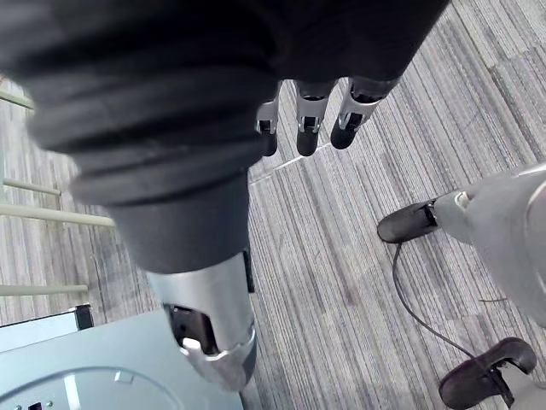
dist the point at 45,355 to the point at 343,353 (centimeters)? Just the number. 58
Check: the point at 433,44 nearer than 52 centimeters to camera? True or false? False
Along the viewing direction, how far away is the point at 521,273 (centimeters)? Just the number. 20
